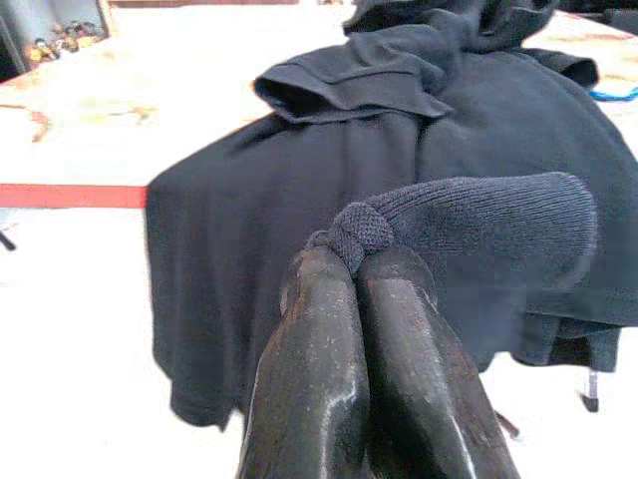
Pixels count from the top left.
Q1. Can you measure the spot at (518,229) to the spot at (288,93), in cm? Number only.
A1. 20.2

Q2. So how far away from us is the spot at (68,186) in this picture, in cm? Number only.
A2. 26.8

Q3. Estimate depth: the spot at (33,124). Report lengths in cm. Number only.
A3. 32.6

Q4. The spot at (124,433): more than 100 cm from the lens or not? Write 1 for yes and 0 for no.
A4. 0

Q5. Which of the spot at (288,93) and the spot at (354,213) is the camera farther from?
A5. spot at (288,93)

